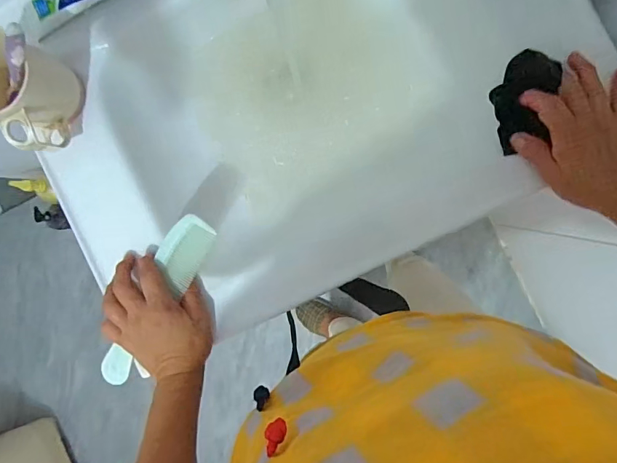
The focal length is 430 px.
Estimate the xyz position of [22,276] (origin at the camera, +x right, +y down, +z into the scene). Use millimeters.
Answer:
(-801, 124, 1195)

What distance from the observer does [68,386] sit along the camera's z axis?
127.5 centimetres

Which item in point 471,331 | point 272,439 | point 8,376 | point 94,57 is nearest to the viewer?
point 272,439

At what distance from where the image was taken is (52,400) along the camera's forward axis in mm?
1291

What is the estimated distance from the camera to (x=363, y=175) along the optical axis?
1.684ft

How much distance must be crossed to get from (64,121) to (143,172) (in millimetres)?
98

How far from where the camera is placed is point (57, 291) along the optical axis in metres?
1.251

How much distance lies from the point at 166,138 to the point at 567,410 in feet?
1.564

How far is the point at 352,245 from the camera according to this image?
0.506 metres

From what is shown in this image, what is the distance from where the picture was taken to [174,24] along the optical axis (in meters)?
0.508

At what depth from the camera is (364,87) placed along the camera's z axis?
1.690 ft

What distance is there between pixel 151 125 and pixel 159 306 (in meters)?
0.222

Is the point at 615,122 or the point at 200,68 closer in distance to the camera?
the point at 615,122

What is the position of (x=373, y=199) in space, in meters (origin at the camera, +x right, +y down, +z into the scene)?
(0.077, -0.039, 0.508)

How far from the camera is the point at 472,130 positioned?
0.479 meters

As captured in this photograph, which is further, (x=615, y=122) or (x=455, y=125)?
(x=455, y=125)

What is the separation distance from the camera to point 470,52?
0.473m

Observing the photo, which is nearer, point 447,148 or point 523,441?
point 523,441

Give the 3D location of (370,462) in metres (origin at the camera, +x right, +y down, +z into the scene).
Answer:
(0.028, 0.106, 0.208)

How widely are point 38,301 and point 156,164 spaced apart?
961 mm

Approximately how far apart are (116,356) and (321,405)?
0.298 m

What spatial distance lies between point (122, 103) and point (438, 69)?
1.221ft

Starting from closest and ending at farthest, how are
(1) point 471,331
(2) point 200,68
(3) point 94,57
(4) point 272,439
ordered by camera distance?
(4) point 272,439 → (1) point 471,331 → (3) point 94,57 → (2) point 200,68
